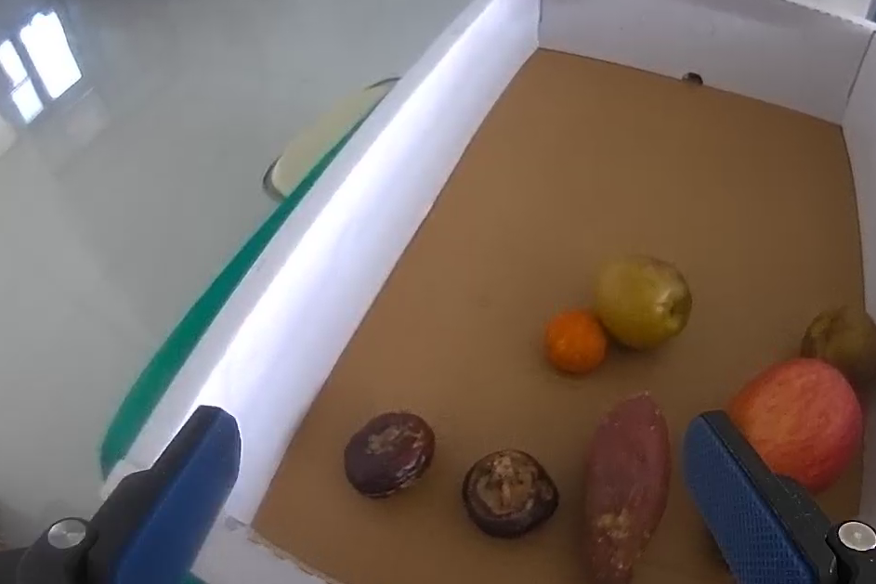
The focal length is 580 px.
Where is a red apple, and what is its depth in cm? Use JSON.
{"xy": [797, 411], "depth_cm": 19.8}
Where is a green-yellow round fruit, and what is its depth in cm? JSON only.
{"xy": [642, 298], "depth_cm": 26.8}
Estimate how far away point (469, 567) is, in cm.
22.9
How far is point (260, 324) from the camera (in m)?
0.216
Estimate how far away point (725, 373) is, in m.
0.279
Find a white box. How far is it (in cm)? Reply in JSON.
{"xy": [276, 341], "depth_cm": 23.1}
